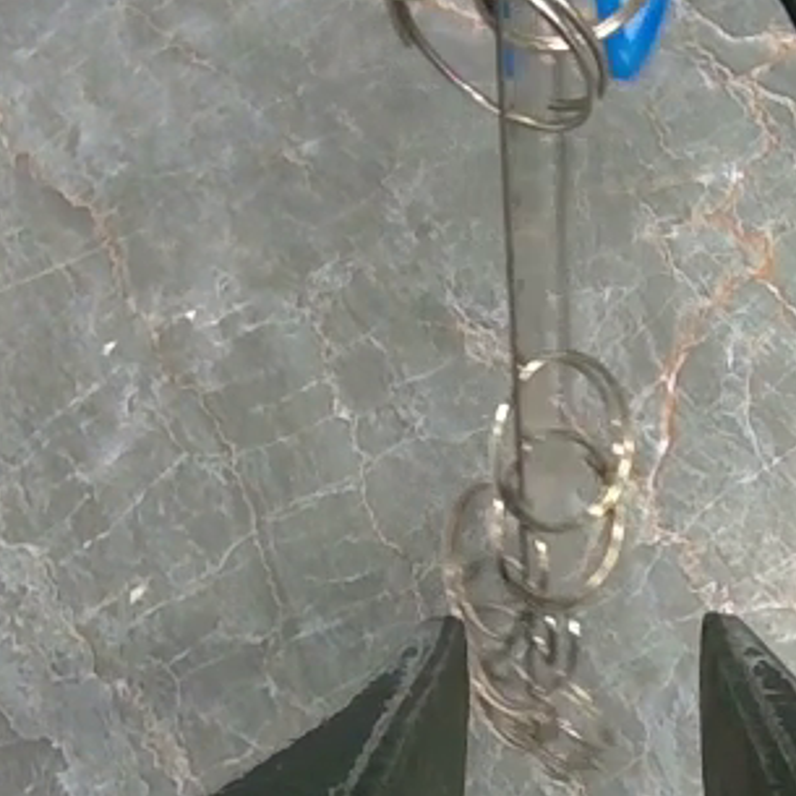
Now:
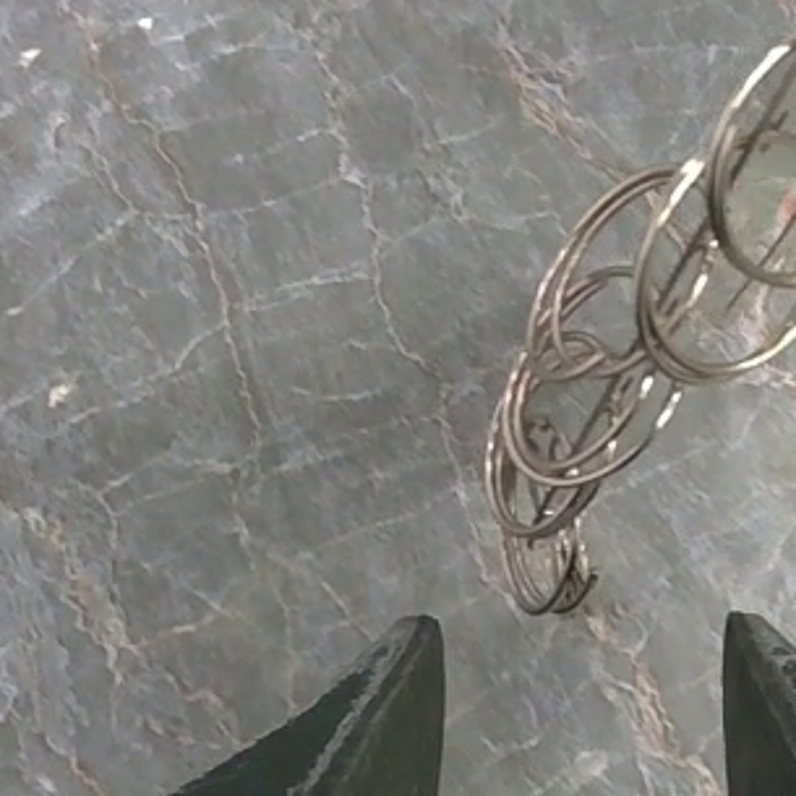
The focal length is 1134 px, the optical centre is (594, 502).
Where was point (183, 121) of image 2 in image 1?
[219, 383]
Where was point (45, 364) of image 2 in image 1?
[127, 572]
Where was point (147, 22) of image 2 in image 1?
[192, 313]
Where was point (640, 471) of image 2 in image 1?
[564, 617]
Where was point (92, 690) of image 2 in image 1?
out of view
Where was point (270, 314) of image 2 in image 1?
[286, 522]
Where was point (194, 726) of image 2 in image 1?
out of view
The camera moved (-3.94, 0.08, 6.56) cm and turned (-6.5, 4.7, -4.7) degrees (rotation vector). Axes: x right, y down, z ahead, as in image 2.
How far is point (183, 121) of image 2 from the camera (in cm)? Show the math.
Same point in image 1: (219, 383)
Lens distortion: small
Corrected for the turn = (219, 383) rotated by (6.5, -4.7, 4.7) degrees = (121, 209)
Shift in y = 209 - 121 = 88 px
Pixels from centre = 209 - 502 = -293 px
Depth = (focal length · move down - pixels from centre · move ahead) / shift = (1134 · 0.08 - (-293) · 6.56) / 88 = (90.72 - (-1922.08)) / 88 = 2012.8 / 88 = 22.9 cm
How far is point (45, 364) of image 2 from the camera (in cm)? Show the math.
Same point in image 1: (127, 572)
Lens distortion: small
Corrected for the turn = (127, 572) rotated by (6.5, -4.7, 4.7) degrees = (14, 399)
Shift in y = 399 - 364 = 35 px
Pixels from centre = 399 - 502 = -103 px
Depth = (focal length · move down - pixels from centre · move ahead) / shift = (1134 · 0.08 - (-103) · 6.56) / 35 = (90.72 - (-675.68)) / 35 = 766.4 / 35 = 21.9 cm
